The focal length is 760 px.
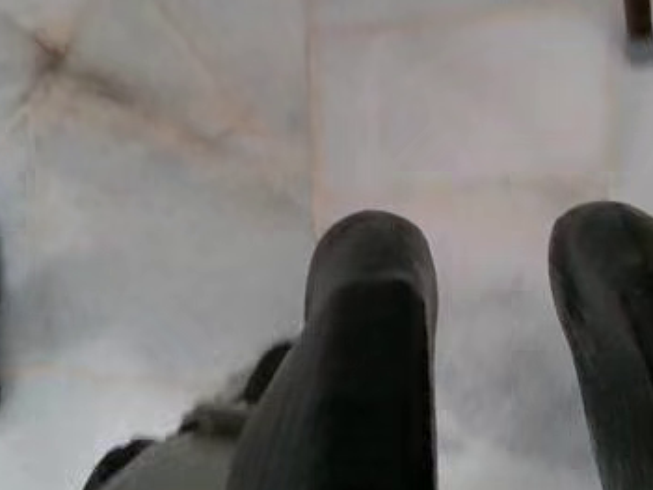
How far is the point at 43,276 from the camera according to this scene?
2.158ft

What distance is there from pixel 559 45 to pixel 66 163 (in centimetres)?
43.3

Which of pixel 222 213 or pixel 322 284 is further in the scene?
pixel 222 213

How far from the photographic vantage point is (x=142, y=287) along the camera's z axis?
65.2cm

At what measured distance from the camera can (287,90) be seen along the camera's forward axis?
635 millimetres

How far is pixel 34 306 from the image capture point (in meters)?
0.660

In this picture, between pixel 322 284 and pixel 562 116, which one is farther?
pixel 562 116

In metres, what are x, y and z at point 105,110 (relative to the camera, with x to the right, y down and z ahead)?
(-0.186, -0.114, 0.644)

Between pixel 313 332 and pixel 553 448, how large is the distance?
0.625 m

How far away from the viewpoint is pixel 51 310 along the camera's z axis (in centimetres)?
65.9

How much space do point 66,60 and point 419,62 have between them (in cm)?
30.0

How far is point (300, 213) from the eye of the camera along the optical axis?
2.105 ft

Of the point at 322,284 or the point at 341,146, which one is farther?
the point at 341,146

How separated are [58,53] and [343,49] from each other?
241 mm

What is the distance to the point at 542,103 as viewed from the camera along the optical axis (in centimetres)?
62.4

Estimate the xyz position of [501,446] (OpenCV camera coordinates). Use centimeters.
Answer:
(15.1, 17.3, 64.4)

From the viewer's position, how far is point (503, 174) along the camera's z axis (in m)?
0.631

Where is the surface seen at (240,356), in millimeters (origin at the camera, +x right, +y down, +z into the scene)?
(-71, 94, 651)

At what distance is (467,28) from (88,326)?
0.410m

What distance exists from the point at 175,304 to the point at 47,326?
0.362 ft

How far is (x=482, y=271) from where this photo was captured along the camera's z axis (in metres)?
0.638
